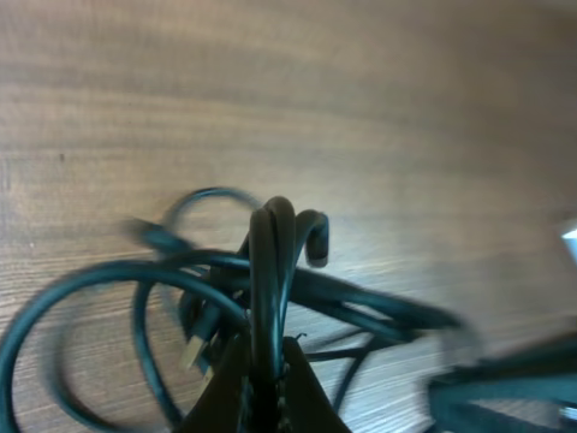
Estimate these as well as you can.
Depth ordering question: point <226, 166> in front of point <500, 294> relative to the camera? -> yes
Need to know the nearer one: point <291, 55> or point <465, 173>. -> point <291, 55>
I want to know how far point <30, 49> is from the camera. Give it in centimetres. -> about 23.9 cm
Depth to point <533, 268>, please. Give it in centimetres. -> about 51.5 cm
